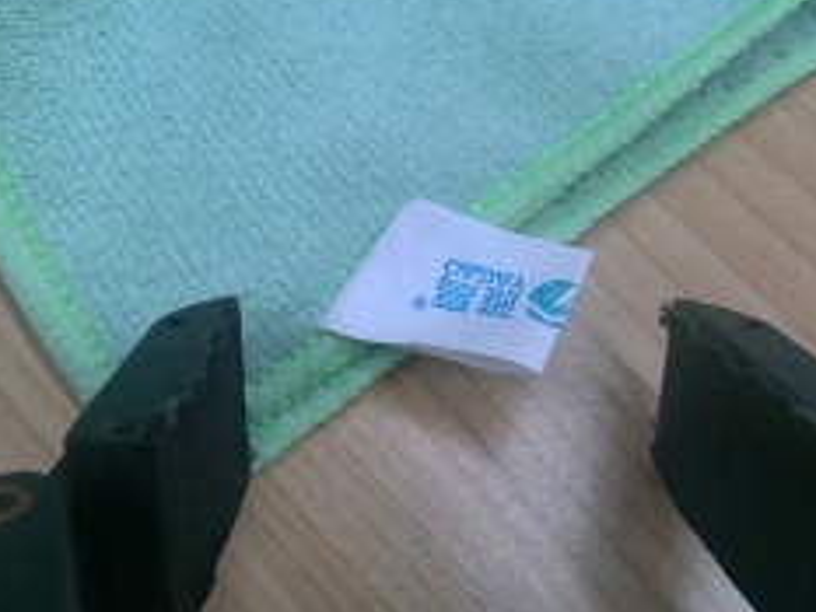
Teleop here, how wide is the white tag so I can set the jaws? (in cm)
1.9 centimeters
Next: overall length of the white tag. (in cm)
2.7 centimeters
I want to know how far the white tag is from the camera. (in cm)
10.0 centimeters
